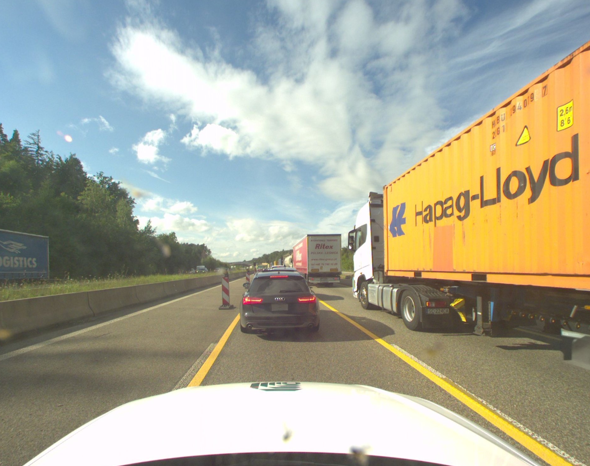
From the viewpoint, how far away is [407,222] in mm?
7767

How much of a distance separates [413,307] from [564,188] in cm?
448

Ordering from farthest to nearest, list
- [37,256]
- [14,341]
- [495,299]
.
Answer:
[37,256], [14,341], [495,299]

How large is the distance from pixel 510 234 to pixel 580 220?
1.01 meters

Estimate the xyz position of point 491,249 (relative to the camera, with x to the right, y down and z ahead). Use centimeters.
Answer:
(292, 27, 485)

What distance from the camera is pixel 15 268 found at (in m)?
18.9

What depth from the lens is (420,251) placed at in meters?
7.05

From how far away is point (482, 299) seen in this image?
19.0 feet

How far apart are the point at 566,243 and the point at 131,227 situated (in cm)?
6196

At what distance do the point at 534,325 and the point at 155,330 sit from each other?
8.61 metres

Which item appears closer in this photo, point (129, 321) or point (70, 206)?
point (129, 321)

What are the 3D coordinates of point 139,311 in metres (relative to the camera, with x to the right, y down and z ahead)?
(-5.64, 2.80, 10.38)

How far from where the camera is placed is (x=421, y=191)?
23.6 feet

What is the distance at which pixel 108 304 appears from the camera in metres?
10.5

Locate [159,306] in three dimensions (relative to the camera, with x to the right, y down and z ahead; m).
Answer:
(-5.61, 2.98, 11.93)

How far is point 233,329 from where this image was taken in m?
7.36

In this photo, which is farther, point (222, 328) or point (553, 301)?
point (222, 328)

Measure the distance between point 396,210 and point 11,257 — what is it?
23.8 m

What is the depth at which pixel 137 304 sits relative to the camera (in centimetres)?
1267

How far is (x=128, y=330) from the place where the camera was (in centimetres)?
719

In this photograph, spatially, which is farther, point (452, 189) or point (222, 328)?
point (222, 328)

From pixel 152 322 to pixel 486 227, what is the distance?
324 inches

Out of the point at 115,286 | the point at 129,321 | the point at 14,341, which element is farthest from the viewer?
the point at 115,286
